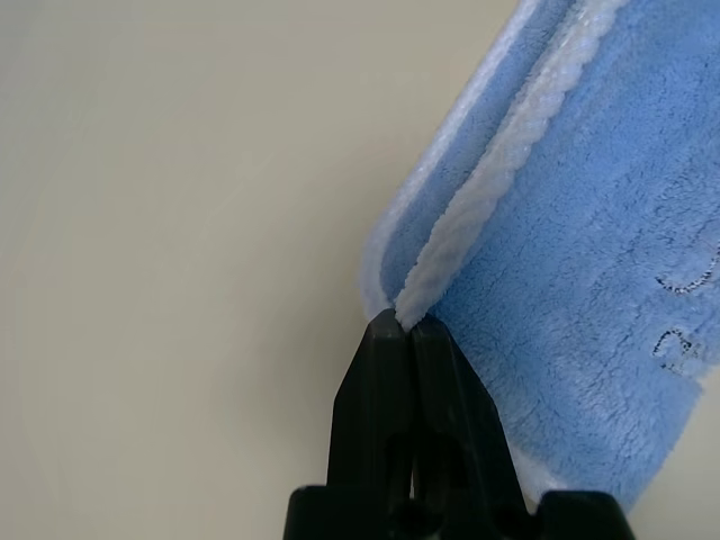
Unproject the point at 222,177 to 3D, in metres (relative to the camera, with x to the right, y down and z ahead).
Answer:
(-0.063, -0.043, 0.202)

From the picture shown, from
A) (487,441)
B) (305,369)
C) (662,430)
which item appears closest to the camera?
(487,441)

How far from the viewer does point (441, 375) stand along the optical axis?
8.5 centimetres

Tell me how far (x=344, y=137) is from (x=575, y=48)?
0.293 feet

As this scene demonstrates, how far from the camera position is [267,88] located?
0.200m

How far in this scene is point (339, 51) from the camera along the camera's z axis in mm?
189

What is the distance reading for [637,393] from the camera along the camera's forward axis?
0.118 m

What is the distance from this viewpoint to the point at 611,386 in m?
0.120

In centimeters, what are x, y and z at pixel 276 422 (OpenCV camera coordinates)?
(-3.3, 6.0, 17.5)

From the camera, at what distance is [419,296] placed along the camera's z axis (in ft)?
0.358

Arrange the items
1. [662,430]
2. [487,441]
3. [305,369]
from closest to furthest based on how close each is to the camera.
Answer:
[487,441]
[662,430]
[305,369]

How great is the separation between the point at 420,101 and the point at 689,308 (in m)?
0.114

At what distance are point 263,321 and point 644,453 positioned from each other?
0.137 m

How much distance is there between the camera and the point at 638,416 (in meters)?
0.118

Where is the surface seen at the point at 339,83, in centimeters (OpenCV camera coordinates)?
(-0.9, -8.0, 18.7)

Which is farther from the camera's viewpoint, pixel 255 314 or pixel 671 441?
pixel 255 314

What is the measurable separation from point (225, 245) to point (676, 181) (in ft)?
0.543

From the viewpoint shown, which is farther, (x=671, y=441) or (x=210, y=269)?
(x=210, y=269)

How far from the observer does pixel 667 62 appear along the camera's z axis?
0.124 m

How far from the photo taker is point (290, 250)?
18.4cm

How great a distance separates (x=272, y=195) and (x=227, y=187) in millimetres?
24

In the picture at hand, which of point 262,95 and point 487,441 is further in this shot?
point 262,95

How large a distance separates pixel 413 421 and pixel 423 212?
0.076 meters
